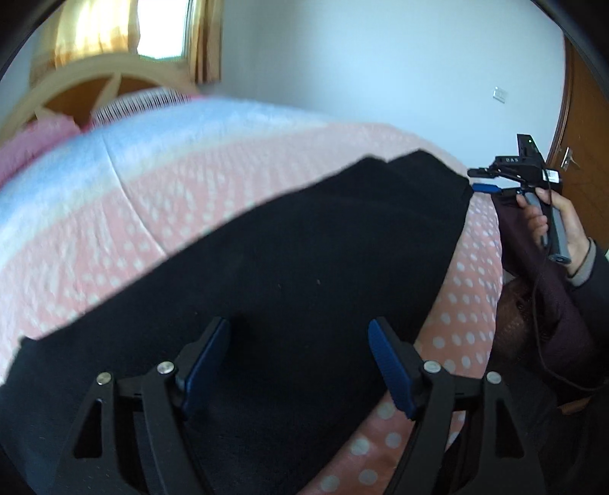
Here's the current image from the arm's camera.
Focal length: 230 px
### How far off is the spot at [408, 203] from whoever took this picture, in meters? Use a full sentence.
In camera coordinates, the spot at [408, 203] has a depth of 0.242 meters.

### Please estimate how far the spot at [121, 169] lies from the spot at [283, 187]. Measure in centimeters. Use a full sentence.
Taking depth into account, the spot at [121, 169] and the spot at [283, 187] are 29.1 centimeters apart.

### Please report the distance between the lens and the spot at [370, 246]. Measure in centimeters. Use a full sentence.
The range from the camera to the spot at [370, 246] is 17.8 centimeters.

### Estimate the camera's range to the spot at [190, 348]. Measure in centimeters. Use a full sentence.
Looking through the camera, the spot at [190, 348] is about 8.1 centimeters away.

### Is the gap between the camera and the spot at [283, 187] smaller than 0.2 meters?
no

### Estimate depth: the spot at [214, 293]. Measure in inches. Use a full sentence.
The spot at [214, 293] lies at roughly 5.6 inches from the camera.

